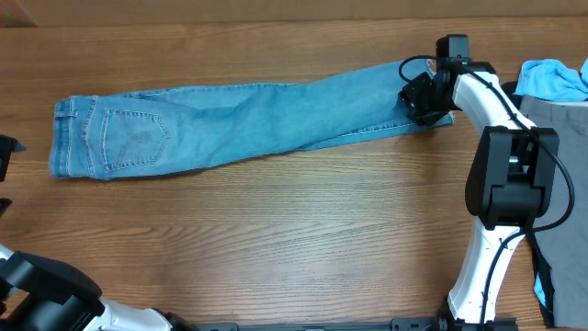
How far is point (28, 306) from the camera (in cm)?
44.9
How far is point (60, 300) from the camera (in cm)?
44.1
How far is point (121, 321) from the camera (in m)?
0.551
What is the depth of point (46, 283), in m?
0.423
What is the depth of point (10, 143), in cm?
63.6
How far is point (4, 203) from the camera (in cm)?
69.5
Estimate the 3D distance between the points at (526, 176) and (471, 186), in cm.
7.0
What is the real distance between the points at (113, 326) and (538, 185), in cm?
58.1
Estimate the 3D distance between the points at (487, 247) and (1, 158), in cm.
72.4
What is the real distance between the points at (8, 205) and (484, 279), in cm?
76.6
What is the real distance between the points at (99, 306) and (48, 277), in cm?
8.7
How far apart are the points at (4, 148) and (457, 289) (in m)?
0.742
